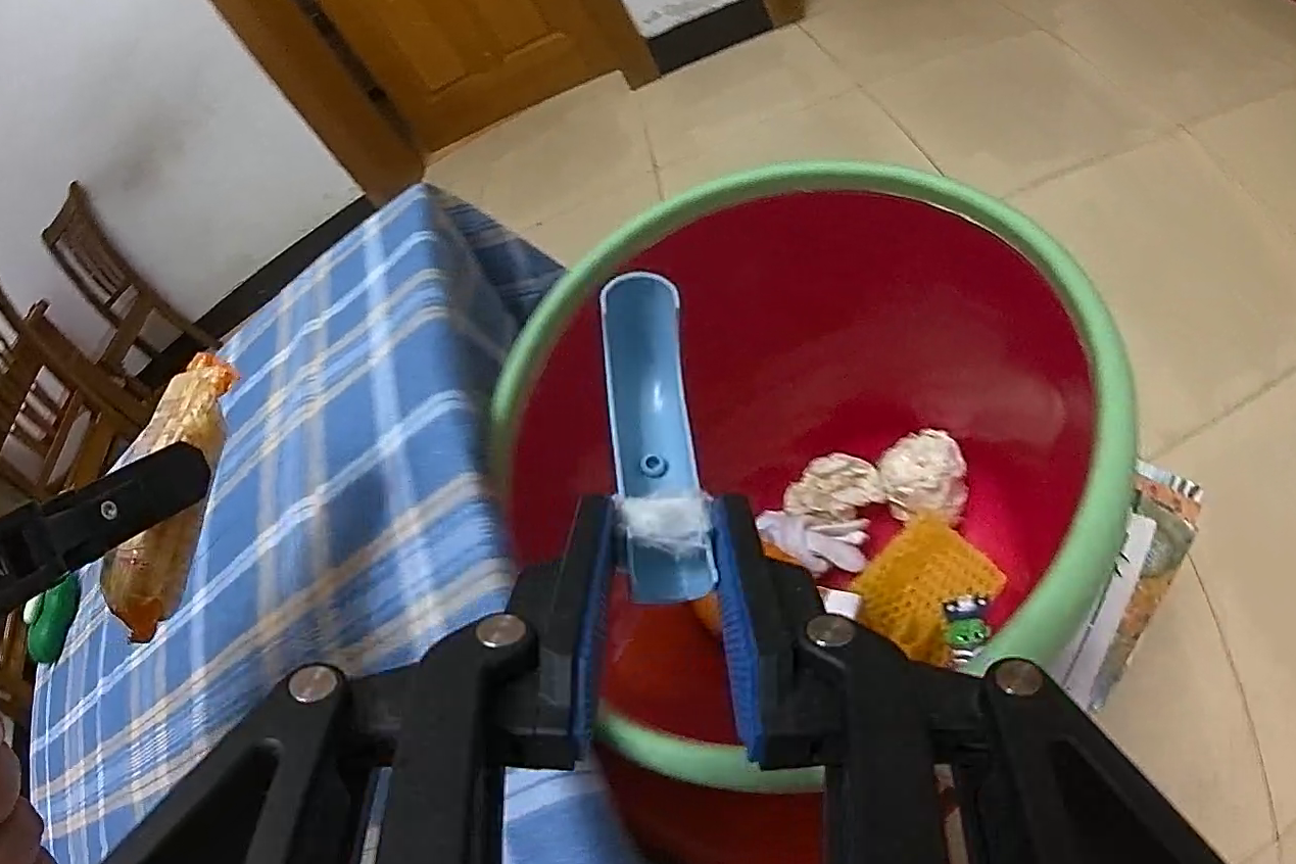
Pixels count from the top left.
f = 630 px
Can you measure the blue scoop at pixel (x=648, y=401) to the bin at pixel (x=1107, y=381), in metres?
0.129 m
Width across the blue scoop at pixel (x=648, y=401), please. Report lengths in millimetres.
18 mm
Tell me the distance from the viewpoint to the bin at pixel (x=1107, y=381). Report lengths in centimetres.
14.3 cm
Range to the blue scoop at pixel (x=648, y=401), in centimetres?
14.6 cm
